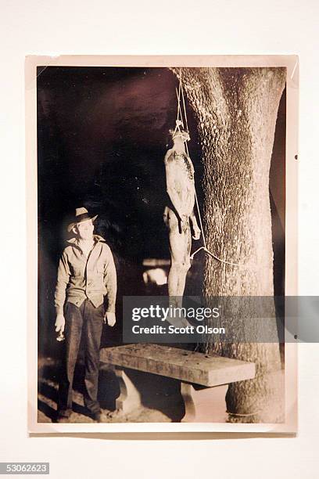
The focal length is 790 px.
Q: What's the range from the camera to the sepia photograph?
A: 0.373m
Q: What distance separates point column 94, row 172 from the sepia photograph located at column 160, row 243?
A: 0.046m
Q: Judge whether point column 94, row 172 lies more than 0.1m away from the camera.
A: yes
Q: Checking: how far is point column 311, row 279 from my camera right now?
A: 0.374m
